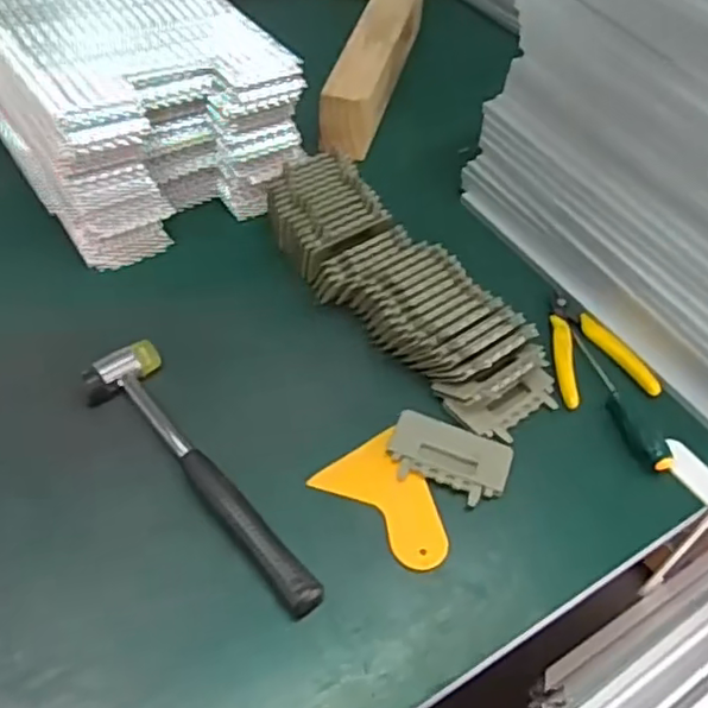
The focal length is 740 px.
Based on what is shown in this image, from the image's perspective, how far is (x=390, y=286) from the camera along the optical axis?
1.905ft

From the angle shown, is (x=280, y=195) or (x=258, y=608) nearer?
(x=258, y=608)

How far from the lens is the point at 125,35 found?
631 millimetres

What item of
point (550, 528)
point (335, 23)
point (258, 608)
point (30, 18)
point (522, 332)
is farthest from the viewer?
point (335, 23)

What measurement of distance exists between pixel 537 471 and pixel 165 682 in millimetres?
285

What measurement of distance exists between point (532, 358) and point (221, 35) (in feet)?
1.23

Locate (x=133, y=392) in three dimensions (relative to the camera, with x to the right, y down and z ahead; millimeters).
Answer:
(-161, 29, 538)

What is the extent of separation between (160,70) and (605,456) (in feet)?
1.49

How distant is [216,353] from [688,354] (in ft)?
1.21

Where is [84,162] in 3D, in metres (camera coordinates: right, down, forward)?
(-0.199, -0.141, 0.554)

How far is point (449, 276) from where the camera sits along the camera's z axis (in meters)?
0.59

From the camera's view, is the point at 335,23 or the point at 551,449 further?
the point at 335,23

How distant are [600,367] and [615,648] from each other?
230 mm

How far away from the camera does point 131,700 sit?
41.2cm

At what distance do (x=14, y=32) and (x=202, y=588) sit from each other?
0.47 metres

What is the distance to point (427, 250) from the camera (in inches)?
23.99

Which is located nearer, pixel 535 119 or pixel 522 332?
pixel 522 332

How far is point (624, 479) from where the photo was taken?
53.1 cm

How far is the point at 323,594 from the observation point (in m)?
0.45

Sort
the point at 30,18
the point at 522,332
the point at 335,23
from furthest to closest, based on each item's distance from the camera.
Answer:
the point at 335,23, the point at 30,18, the point at 522,332

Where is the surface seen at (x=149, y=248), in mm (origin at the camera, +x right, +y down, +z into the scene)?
(-177, -90, 643)

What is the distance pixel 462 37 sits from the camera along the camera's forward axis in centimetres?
87.2

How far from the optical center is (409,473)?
0.52 meters
